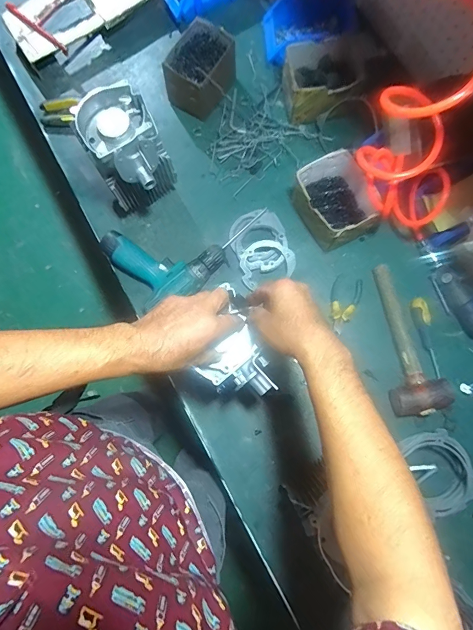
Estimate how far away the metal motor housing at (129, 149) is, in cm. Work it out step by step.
Endpoints: (92, 89), (152, 204)
Actual span: about 23.7 cm
Span in the image = sqrt((152 - 92)^2 + (204 - 89)^2) = 130 px
Focal length: about 380 px
Distance = focal length * actual span / span in the image = 380 * 23.7 / 130 = 69.3 cm
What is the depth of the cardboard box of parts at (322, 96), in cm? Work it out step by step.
Endpoints: (313, 41), (313, 122)
Actual span: about 16.5 cm
Span in the image = 122 - 41 = 81 px
Distance = focal length * actual span / span in the image = 380 * 16.5 / 81 = 77.4 cm
